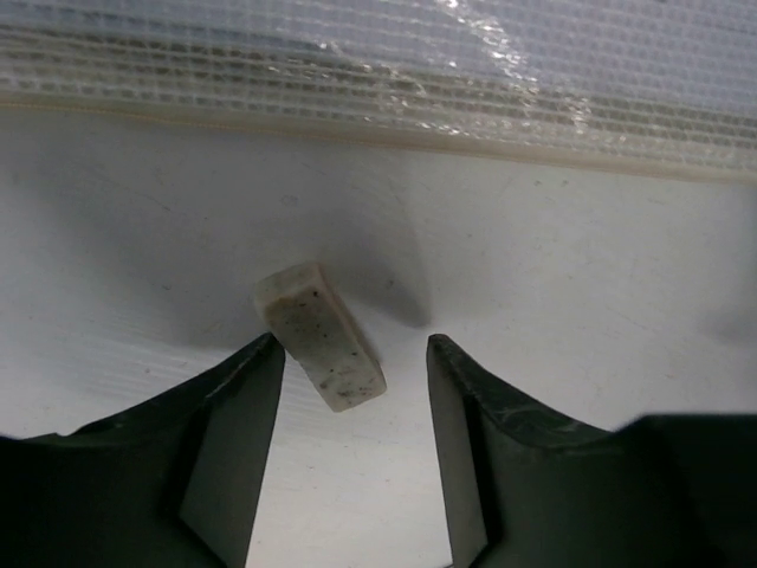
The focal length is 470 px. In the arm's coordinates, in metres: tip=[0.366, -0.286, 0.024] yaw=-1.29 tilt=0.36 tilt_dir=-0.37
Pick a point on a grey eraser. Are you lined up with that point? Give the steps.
Grey eraser: pixel (309, 318)
Going straight down, the gripper lands at: (352, 340)
Error right in the image ≈ -0.014 m
Error up in the image ≈ 0.017 m
Image right, in the arm's axes = (cos(yaw), sin(yaw)) = (cos(-1.29), sin(-1.29)) = (0.277, -0.961)
Image up, in the arm's axes = (-sin(yaw), cos(yaw)) = (0.961, 0.277)
Move = error right * image right + error up * image up = -0.014 * (0.277, -0.961) + 0.017 * (0.961, 0.277) = (0.012, 0.018) m
Goal = tip + move = (0.366, -0.286) + (0.012, 0.018) = (0.378, -0.268) m
Length of the move = sqrt(0.012^2 + 0.018^2) = 0.022 m
Lined up (within 0.02 m)? 0.022 >= 0.02, so no
